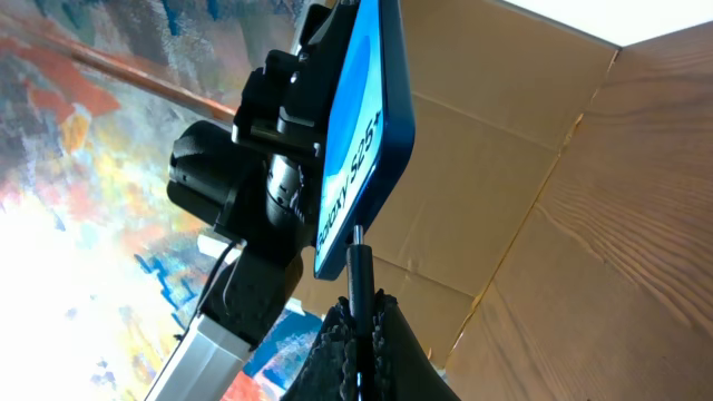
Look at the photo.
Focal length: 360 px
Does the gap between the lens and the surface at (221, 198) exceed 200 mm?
yes
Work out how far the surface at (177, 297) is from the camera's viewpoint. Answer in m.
1.045 m
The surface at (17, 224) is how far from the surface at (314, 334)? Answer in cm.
95.1 cm
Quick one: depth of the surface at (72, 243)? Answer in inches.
41.6 in
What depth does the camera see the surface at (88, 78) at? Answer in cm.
94.6 cm
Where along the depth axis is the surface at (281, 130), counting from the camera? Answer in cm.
19.6 cm
